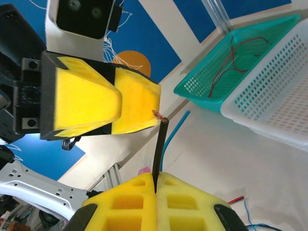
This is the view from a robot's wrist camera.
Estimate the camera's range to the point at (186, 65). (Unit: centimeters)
approx. 79.2 centimeters

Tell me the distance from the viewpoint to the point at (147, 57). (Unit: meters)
approx. 0.727 meters

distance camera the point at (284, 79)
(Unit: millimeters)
approx. 474 millimeters

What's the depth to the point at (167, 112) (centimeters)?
approx. 82.3 centimeters

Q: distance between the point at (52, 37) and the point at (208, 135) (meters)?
approx. 0.498 meters

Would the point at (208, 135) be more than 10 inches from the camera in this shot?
yes

